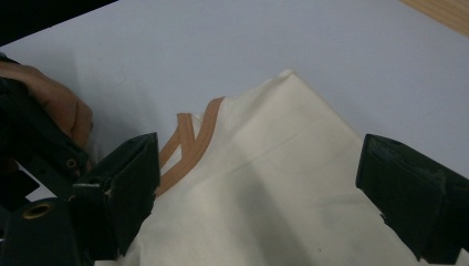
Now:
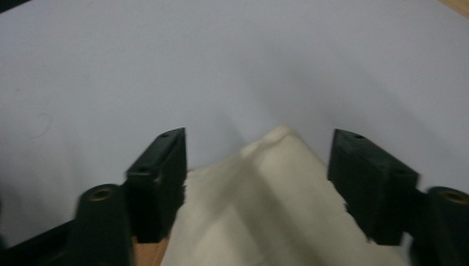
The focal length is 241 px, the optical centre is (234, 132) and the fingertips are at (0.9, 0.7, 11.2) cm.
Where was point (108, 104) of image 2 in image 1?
[167, 66]
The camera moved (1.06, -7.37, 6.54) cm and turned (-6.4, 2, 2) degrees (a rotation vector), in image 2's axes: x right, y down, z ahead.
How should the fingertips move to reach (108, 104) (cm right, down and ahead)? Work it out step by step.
Match in image 1: (167, 66)
Lens distortion: small
With the camera's turn undone = (167, 66) rotated by (6.4, -2, -2) degrees = (152, 38)
Parallax in y = 38 - 104 = -66 px
Pixels from centre = 38 - 132 = -94 px
Depth = (focal length × move down - pixels from centre × move ahead) / parallax = (241 × (-7.37) - (-94) × 6.54) / (-66) = (-1776.17 - (-614.76)) / (-66) = -1161.41 / (-66) = 17.6 cm
Right of the camera = (x - centre x) × depth / focal length = (108 - 234) × 17.6 / 241 = -9.2 cm
Down from the camera = (y - centre y) × depth / focal length = (104 - 132) × 17.6 / 241 = -2.0 cm
Offset = (right, down, depth) - fingertips = (-9.2, -2.0, 17.6) - (0.9, 0.7, 11.2) = (-10.1, -2.7, 6.4) cm
Between the fingers? no
